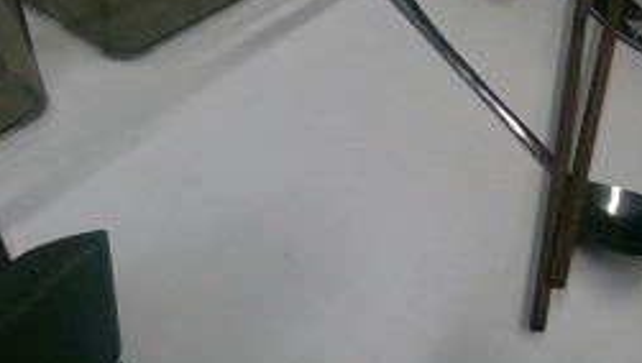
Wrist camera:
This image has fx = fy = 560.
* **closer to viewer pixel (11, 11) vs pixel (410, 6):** pixel (11, 11)
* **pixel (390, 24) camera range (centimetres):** 26.1
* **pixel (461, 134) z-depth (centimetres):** 21.5
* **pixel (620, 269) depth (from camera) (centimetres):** 17.9
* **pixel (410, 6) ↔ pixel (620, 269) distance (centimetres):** 15.6
